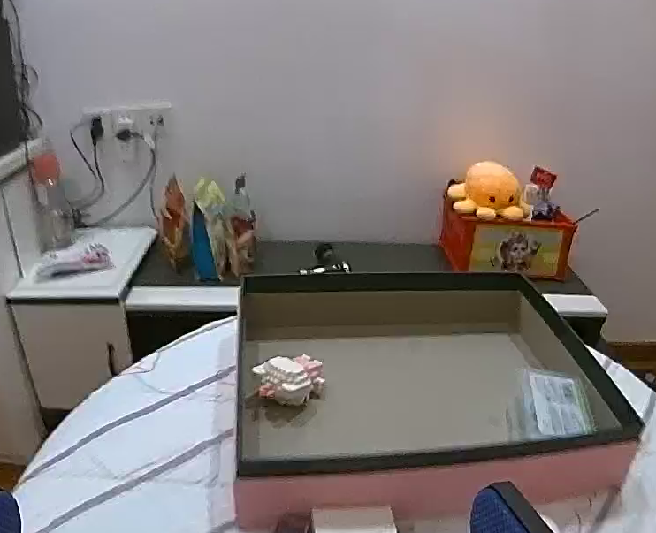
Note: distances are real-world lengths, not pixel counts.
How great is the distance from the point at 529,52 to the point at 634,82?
36.4cm

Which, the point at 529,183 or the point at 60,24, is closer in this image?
the point at 60,24

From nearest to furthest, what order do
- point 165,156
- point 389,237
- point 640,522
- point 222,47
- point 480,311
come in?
point 640,522 → point 480,311 → point 222,47 → point 165,156 → point 389,237

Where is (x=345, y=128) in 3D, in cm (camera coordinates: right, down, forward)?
(5.2, -36.3, 140.9)

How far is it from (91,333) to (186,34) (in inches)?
31.10

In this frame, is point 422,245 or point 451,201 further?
point 422,245

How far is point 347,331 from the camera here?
20.16 inches

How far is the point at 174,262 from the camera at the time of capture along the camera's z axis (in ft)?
4.388

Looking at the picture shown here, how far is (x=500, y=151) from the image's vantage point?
145.5 cm

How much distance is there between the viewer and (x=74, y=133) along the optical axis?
134.7 cm

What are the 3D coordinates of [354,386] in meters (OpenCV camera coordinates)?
(0.022, 0.097, 0.439)

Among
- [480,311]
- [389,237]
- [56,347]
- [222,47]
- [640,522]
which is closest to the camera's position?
[640,522]

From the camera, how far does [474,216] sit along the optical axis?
1302mm

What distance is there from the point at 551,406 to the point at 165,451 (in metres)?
0.285

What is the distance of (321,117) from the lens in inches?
54.87

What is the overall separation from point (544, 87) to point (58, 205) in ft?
4.465

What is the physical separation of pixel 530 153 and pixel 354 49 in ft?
1.851

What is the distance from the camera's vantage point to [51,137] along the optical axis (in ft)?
4.419

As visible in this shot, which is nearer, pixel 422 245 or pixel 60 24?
pixel 60 24

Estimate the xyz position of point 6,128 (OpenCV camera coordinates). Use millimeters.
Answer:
(-797, -377, 1185)

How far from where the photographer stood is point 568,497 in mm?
333

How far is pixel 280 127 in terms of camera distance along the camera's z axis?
4.586 feet

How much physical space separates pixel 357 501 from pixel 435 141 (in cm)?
126.1
